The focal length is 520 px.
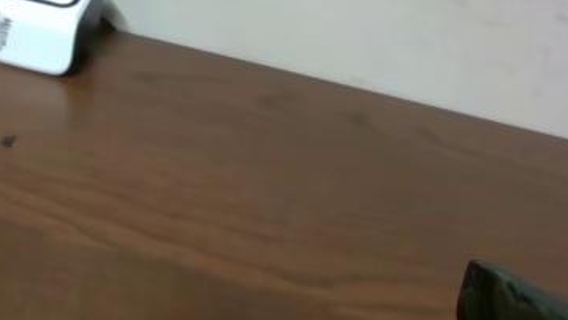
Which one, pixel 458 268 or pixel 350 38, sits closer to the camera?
pixel 458 268

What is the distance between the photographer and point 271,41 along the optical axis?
1.945 feet

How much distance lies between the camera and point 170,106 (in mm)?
474

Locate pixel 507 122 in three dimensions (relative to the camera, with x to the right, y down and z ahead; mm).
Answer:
(254, -45, 651)

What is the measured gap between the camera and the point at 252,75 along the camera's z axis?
0.578m

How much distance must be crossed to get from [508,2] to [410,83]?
0.126 meters

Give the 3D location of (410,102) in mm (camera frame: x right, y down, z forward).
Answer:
(144, -69, 635)

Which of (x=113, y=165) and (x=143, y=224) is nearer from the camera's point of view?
(x=143, y=224)

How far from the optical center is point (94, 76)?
0.479 m

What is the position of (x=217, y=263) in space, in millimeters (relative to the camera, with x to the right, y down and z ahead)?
(-44, 66, 331)

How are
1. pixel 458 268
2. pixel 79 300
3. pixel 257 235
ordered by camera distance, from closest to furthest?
pixel 79 300 < pixel 257 235 < pixel 458 268

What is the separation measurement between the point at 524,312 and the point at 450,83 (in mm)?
565

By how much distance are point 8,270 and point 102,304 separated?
59mm

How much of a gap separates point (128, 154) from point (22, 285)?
14.7cm

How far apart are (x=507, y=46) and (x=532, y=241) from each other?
0.783ft

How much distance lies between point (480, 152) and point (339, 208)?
221 mm

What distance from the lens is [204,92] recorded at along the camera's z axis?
1.696ft

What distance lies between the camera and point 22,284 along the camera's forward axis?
0.272 meters

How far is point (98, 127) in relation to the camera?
1.360ft

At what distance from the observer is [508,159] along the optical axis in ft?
1.879

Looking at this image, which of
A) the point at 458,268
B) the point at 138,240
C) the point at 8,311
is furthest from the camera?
the point at 458,268

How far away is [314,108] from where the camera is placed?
55.2 centimetres

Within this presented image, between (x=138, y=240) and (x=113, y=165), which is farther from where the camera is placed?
(x=113, y=165)
